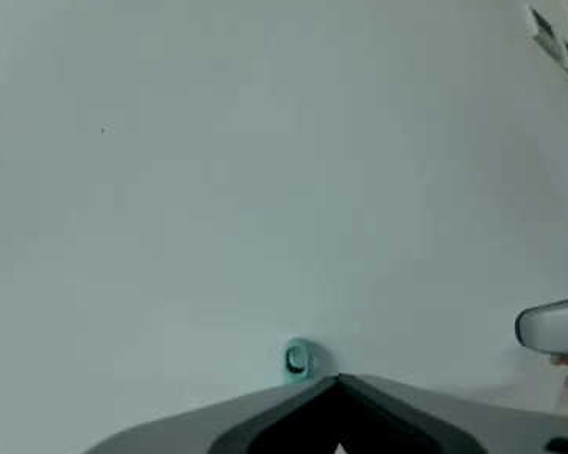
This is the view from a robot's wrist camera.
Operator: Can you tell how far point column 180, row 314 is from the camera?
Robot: 0.166 meters.
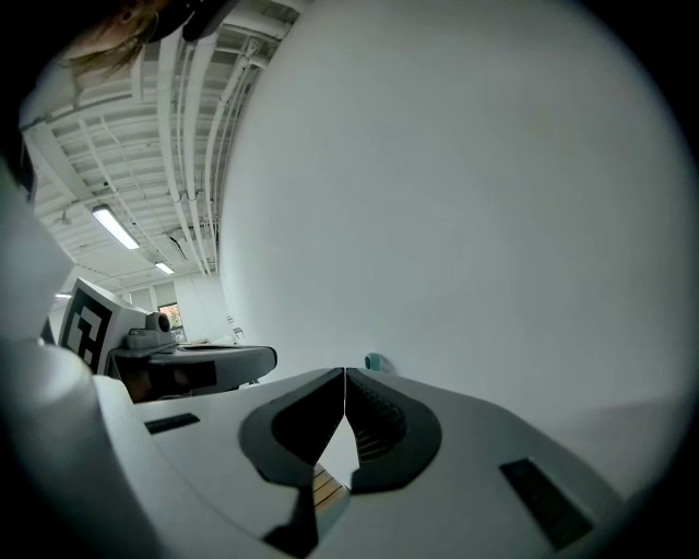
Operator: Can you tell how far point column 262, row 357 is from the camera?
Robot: 0.130 meters.
